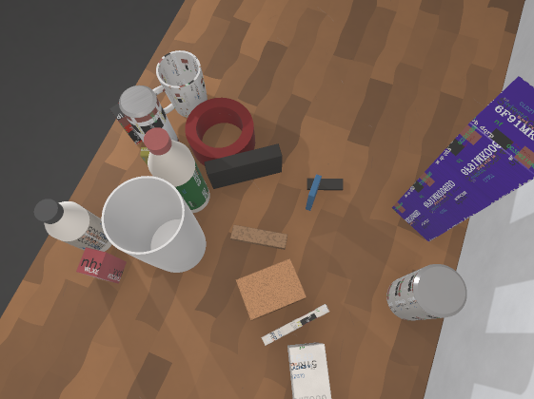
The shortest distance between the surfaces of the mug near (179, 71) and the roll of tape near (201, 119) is 1.0 cm.
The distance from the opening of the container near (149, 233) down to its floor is 15.5 cm.
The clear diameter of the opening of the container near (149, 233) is 9.3 cm.
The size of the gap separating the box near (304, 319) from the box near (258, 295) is 2.1 cm.
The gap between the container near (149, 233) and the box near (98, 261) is 3.8 cm.
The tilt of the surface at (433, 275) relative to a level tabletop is 0°.
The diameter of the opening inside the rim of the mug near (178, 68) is 6.4 cm.
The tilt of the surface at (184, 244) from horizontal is 89°.
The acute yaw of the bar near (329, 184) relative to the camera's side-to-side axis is 1°.
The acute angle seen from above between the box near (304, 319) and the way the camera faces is 68°.
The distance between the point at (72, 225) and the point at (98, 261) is 5.9 cm.
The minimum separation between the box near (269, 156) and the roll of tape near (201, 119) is 0.5 cm.
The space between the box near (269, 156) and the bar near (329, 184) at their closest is 4.5 cm.
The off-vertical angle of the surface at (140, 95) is 90°.
